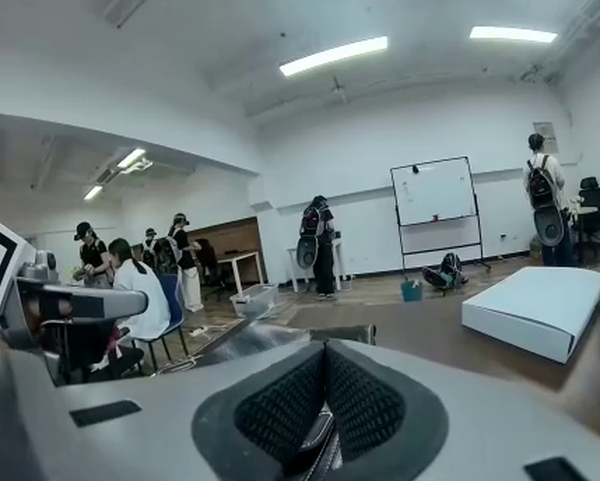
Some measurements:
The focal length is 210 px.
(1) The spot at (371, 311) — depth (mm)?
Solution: 618
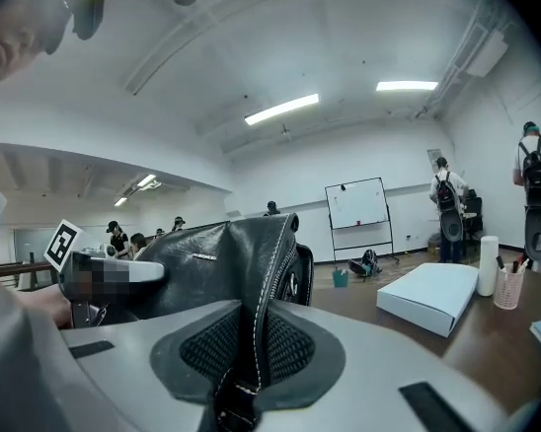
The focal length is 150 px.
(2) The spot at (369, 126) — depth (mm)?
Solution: 2915
